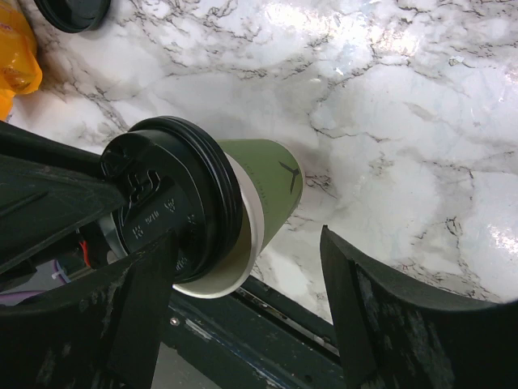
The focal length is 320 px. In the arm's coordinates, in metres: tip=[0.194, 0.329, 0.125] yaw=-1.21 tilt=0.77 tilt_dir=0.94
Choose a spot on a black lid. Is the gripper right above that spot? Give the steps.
Black lid: at (69, 15)
Going straight down, the gripper lands at: (252, 235)
Error right in the image: about -0.254 m
Error up in the image: about 0.155 m
Image right, in the arm's axes = (cos(yaw), sin(yaw)) = (cos(-1.21), sin(-1.21)) = (0.353, -0.936)
Image up, in the arm's axes = (-sin(yaw), cos(yaw)) = (0.936, 0.353)
Move = error right * image right + error up * image up = -0.254 * (0.353, -0.936) + 0.155 * (0.936, 0.353) = (0.055, 0.292) m
Target = tip + move = (0.194, 0.329) + (0.055, 0.292) = (0.249, 0.621) m
Distance to move = sqrt(0.055^2 + 0.292^2) = 0.297 m
Lined up (within 0.02 m)? 0.297 >= 0.02, so no
